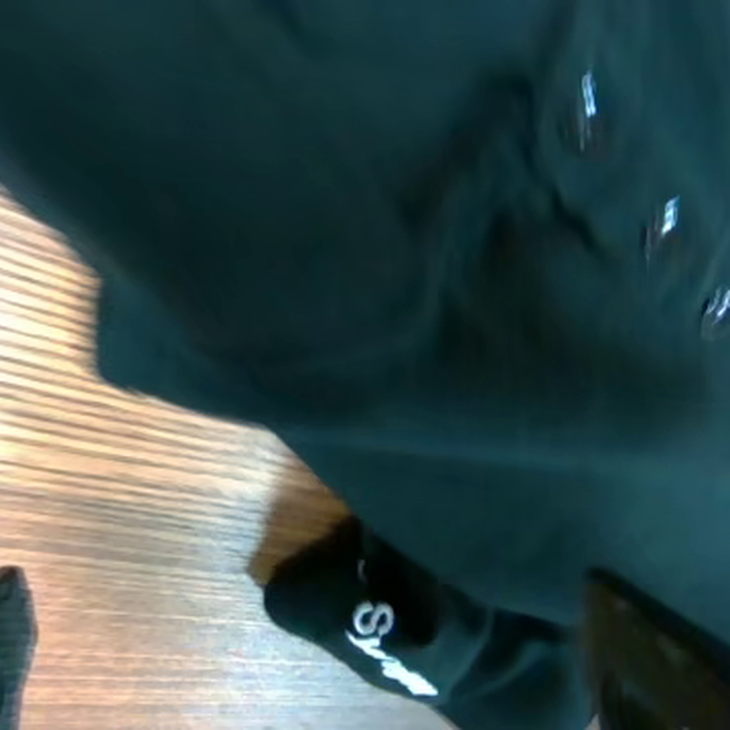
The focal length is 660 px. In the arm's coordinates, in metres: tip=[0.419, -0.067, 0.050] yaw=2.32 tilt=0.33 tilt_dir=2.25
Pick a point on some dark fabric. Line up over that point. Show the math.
Dark fabric: pixel (386, 293)
Going straight down, the gripper lands at: (222, 410)
Gap right in the picture: about 0.037 m
Gap up in the picture: about 0.023 m
Picture right, in the arm's axes = (cos(yaw), sin(yaw)) = (cos(2.32), sin(2.32)) = (-0.681, 0.732)
Picture up, in the arm's axes = (-sin(yaw), cos(yaw)) = (-0.732, -0.681)
Move = gap right * picture right + gap up * picture up = 0.037 * (-0.681, 0.732) + 0.023 * (-0.732, -0.681) = (-0.042, 0.011) m
Goal = tip + move = (0.419, -0.067) + (-0.042, 0.011) = (0.377, -0.056) m
Distance to move = sqrt((-0.042)^2 + 0.011^2) = 0.043 m
Lined up to begin with (within 0.02 m)? 0.043 >= 0.02, so no
